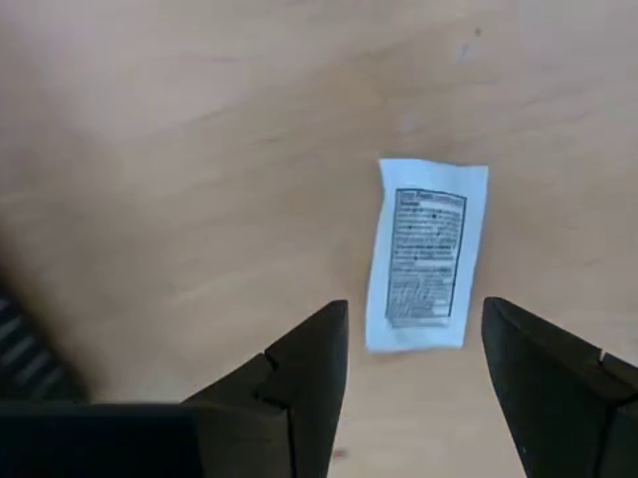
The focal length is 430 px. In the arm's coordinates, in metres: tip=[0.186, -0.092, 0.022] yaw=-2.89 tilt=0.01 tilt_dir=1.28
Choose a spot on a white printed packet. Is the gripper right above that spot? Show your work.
White printed packet: at (433, 193)
Going straight down, the gripper lands at: (406, 266)
Gap right in the picture ≈ 0.007 m
Gap up in the picture ≈ 0.023 m
Picture right, in the arm's axes = (cos(yaw), sin(yaw)) = (cos(-2.89), sin(-2.89)) = (-0.969, -0.249)
Picture up, in the arm's axes = (-sin(yaw), cos(yaw)) = (0.249, -0.969)
Move = gap right × picture right + gap up × picture up = 0.007 × (-0.969, -0.249) + 0.023 × (0.249, -0.969) = (-0.001, -0.024) m
Goal = tip + move = (0.186, -0.092) + (-0.001, -0.024) = (0.185, -0.116) m
Distance to move = √((-0.001)² + (-0.024)²) = 0.024 m
Lined up (within 0.02 m)? 0.024 ≥ 0.02, so no
